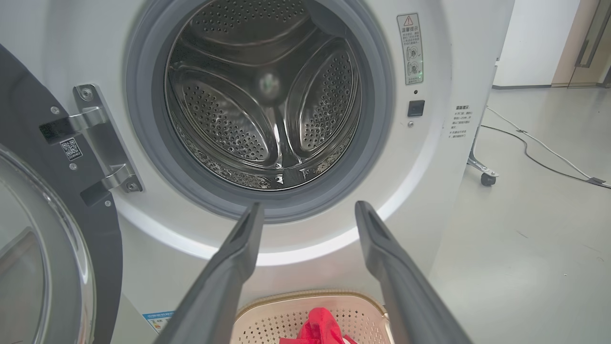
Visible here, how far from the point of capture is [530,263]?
630 millimetres

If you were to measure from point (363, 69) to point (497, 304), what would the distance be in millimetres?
593

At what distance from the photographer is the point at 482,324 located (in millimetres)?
454

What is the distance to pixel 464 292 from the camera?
516 millimetres

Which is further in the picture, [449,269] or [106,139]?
[449,269]

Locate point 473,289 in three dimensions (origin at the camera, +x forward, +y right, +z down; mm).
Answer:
(529, 388, 247)

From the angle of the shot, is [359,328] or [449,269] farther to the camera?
[449,269]

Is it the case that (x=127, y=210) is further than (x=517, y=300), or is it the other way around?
(x=517, y=300)

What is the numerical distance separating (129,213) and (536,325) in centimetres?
79.2

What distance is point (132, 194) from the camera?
288mm

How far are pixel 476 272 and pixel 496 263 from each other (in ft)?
0.310

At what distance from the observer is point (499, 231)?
732mm

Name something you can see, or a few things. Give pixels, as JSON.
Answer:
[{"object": "washing machine door", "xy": [47, 215]}]

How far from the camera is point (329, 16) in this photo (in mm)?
262

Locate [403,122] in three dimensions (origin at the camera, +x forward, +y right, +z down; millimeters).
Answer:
(292, 122, -75)

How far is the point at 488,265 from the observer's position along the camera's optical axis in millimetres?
604

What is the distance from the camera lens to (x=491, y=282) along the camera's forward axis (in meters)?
0.557

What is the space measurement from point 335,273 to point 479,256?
1.710 ft
